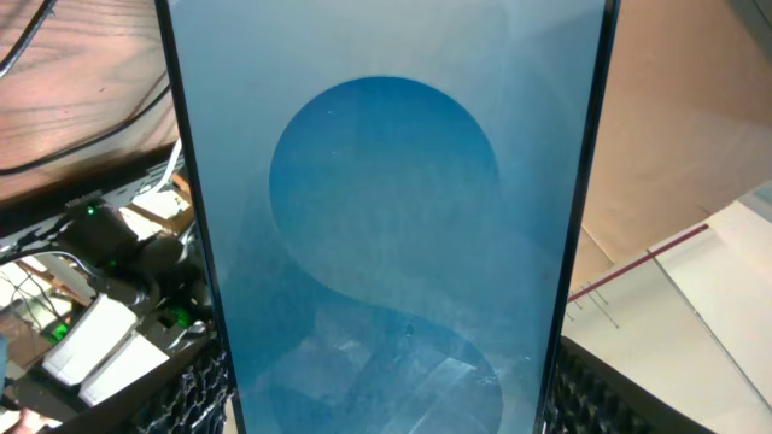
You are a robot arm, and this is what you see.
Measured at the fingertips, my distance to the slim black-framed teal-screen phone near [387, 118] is 5.7 centimetres.
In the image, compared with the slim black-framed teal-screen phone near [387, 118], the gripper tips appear lower.
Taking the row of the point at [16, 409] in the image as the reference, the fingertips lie above it.
